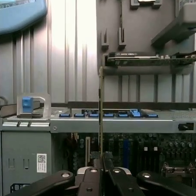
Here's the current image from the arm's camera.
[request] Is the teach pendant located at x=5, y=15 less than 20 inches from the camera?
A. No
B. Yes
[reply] B.
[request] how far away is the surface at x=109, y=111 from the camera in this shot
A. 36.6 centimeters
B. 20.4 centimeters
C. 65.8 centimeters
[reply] A.
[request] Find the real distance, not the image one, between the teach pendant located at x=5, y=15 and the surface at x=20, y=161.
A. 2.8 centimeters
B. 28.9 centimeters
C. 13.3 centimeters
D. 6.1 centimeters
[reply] B.
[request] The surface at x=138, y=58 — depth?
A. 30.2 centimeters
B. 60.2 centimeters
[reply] A.
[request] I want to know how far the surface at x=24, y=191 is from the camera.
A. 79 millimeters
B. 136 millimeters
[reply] A.
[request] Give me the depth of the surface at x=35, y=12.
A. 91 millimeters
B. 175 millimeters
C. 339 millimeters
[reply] C.
